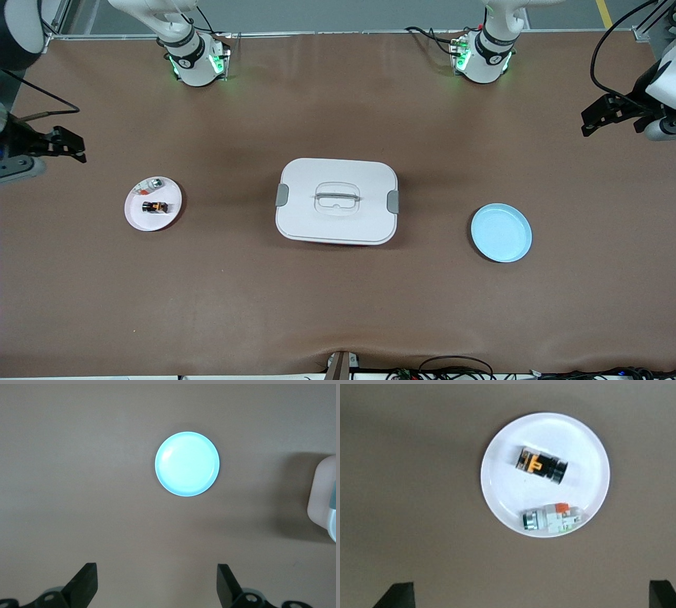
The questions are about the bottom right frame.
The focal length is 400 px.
Query: How far do I shift left or right to line up with the white plate seen at x=588, y=453? Say it as you would aloud.
Result: right: six centimetres
Query: From where this photo was taken, how far away is the switch seen at x=540, y=464? Say it as you would aloud.
Result: fifty-four centimetres
Query: What's the remaining forward stroke to the white plate seen at x=588, y=453? Say it as you would aloud.
Result: forty-two centimetres
